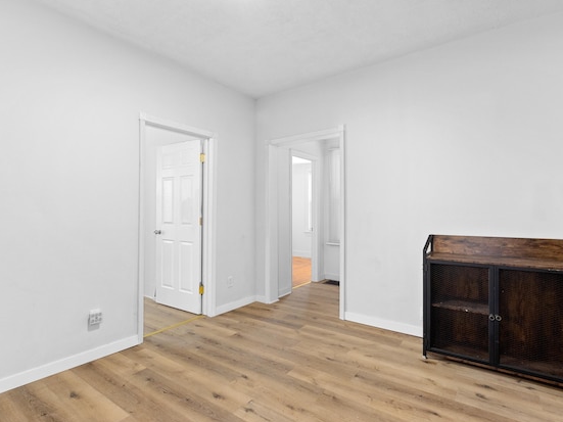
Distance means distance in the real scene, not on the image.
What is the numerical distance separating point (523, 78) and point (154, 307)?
4.37 metres

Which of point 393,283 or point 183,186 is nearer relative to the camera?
point 393,283

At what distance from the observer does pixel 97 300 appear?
2649 mm

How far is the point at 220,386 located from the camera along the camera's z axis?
223cm

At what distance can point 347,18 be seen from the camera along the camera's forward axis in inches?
101

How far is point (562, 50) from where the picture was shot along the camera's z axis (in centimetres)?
250

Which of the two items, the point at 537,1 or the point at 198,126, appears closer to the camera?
the point at 537,1

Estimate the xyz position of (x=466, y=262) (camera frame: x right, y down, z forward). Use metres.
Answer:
(1.40, 0.39, 2.50)

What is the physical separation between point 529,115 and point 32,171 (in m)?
3.76

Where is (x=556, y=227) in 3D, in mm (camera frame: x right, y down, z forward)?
(2081, 124, 2509)

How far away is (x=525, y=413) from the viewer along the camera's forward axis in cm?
193

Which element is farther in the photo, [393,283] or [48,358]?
[393,283]

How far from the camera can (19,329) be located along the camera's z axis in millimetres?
2215

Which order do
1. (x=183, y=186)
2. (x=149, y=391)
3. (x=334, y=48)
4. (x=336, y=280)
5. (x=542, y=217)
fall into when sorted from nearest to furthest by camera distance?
(x=149, y=391) < (x=542, y=217) < (x=334, y=48) < (x=183, y=186) < (x=336, y=280)

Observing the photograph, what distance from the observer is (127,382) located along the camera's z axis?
227 centimetres

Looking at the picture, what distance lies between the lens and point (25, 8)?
7.39 ft

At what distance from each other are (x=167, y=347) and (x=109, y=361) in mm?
448

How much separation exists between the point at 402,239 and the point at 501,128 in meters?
1.25

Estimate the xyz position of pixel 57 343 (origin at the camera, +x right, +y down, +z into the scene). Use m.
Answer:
(-1.66, 0.98, 2.40)

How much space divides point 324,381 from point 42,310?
2.08 m

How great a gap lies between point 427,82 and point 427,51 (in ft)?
0.94

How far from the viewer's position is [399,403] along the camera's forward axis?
2.04 meters

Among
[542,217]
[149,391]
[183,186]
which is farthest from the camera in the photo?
[183,186]
